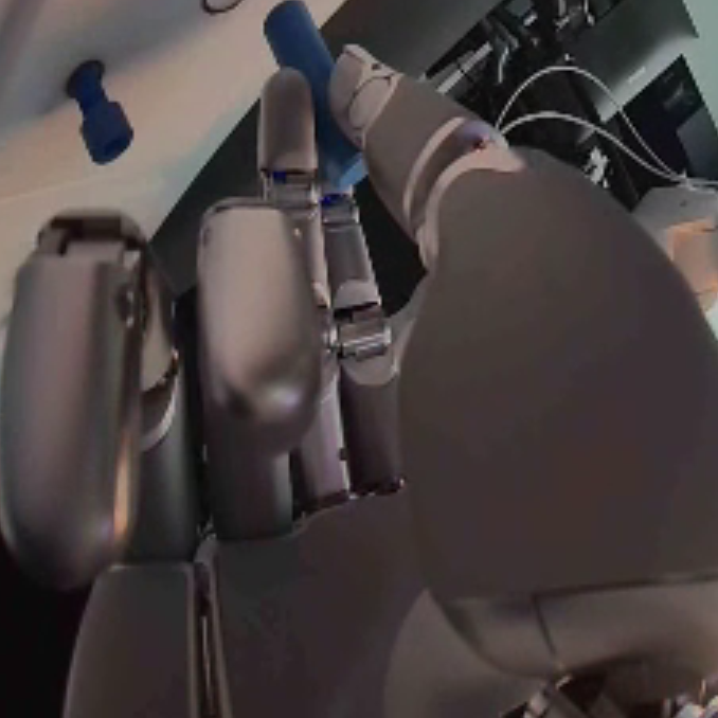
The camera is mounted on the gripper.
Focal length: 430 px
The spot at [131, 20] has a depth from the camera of 0.090 m.
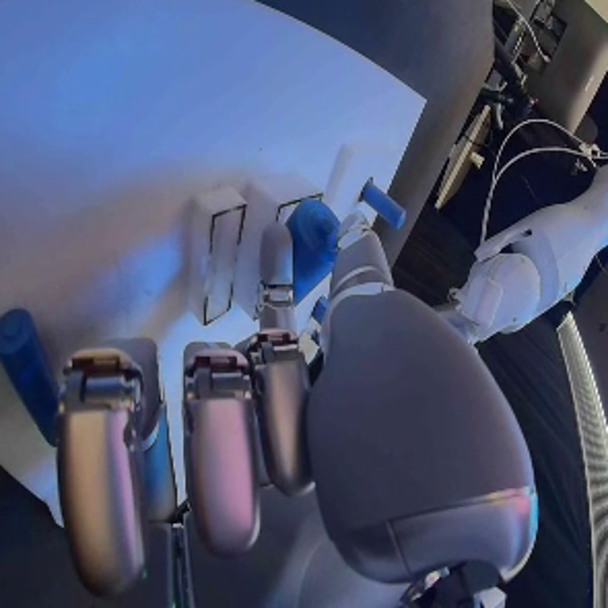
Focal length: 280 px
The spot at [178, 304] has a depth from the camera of 0.130 m.
